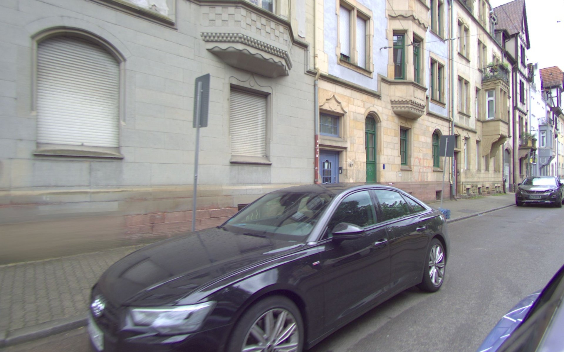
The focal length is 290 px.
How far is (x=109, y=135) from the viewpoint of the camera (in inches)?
228

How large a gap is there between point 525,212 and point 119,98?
1506cm

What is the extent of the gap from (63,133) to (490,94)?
1006 inches

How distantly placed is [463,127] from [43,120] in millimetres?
20713

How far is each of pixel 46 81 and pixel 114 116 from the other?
1.16m

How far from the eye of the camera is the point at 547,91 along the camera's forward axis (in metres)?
40.8

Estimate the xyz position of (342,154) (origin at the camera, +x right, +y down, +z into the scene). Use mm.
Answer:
(2355, -652, 10641)

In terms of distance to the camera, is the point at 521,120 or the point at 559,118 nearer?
the point at 521,120

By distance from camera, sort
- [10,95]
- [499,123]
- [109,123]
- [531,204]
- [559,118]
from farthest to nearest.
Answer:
[559,118] → [499,123] → [531,204] → [109,123] → [10,95]

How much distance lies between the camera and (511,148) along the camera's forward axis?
26710 millimetres

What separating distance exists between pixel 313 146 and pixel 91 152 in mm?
6081

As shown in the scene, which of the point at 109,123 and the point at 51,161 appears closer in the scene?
the point at 51,161

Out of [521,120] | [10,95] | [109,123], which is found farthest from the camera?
[521,120]

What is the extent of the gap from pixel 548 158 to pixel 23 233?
4946cm

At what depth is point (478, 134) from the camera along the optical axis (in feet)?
67.0

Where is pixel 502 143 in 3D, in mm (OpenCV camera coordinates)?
(17093, -2143, 22200)

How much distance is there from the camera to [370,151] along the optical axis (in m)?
12.5

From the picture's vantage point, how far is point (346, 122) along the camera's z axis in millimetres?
10552

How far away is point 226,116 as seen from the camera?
7.30m

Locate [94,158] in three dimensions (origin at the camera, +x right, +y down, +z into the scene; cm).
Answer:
(-343, -25, 544)

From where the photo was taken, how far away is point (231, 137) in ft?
25.1

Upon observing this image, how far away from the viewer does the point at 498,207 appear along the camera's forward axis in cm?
1417

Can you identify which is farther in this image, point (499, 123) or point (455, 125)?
point (499, 123)
